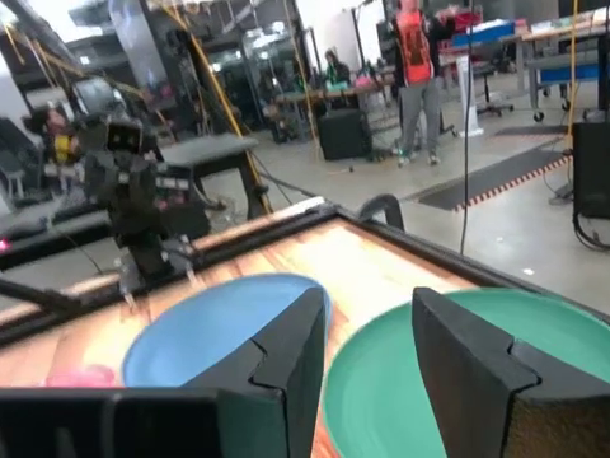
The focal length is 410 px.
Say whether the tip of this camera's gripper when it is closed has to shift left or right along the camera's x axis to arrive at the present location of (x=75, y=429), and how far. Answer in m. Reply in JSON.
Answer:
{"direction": "left", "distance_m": 0.038}

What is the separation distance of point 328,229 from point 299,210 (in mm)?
128

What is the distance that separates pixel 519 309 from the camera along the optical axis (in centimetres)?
39.5

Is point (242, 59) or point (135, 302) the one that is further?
point (242, 59)

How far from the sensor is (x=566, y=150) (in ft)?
10.57

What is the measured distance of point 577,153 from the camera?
203.6 centimetres

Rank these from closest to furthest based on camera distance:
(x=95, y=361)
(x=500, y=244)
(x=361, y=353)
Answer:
(x=361, y=353) → (x=95, y=361) → (x=500, y=244)

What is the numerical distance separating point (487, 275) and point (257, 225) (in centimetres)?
51.1

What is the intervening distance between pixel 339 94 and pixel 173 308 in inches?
182.03

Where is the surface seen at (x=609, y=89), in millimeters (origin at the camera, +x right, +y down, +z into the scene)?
(2159, -988, 2730)

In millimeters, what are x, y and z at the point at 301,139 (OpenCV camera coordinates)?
(-34, -1316, 6060)

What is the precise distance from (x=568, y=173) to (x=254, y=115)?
13.750 ft

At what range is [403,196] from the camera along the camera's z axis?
10.348 feet

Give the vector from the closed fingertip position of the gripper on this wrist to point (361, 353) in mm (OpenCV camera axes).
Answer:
(38, 103, 293)

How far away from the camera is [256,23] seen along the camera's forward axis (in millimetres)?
5326

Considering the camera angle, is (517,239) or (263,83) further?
(263,83)

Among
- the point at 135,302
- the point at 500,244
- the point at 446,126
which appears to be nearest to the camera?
the point at 135,302

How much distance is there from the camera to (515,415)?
2.25 inches

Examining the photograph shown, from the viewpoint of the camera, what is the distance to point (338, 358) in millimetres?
387

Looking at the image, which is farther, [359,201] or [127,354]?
[359,201]

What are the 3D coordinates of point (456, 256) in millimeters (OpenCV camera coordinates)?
(210, 38, 550)

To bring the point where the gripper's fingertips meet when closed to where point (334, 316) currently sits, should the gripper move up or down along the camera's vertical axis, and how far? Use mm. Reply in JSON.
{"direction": "down", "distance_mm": 91}

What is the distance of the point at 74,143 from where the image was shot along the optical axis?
0.62m

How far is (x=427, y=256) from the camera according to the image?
584 mm

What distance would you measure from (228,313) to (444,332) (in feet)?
1.70

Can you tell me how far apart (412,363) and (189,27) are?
1276 mm

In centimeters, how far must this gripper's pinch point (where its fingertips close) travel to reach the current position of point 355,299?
44.2
